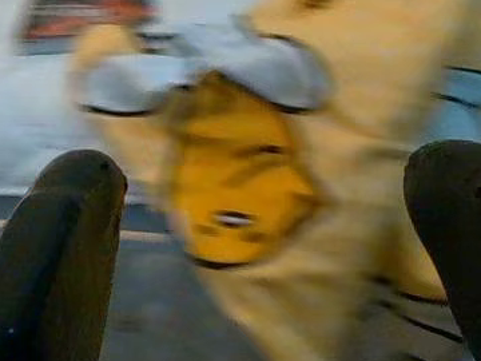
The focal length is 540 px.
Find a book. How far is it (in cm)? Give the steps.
Position in the image: (68, 3)
Edges: (26, 15), (152, 15)
Size in pixels = 152 - 26 = 126 px
Physical size ≈ 14.0 cm
Distance = focal length * physical size / size in pixels = 540 * 14.0 / 126 = 60.0 cm
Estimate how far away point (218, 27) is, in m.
0.533
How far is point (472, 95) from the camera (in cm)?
45.1
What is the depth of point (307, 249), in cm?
36.2
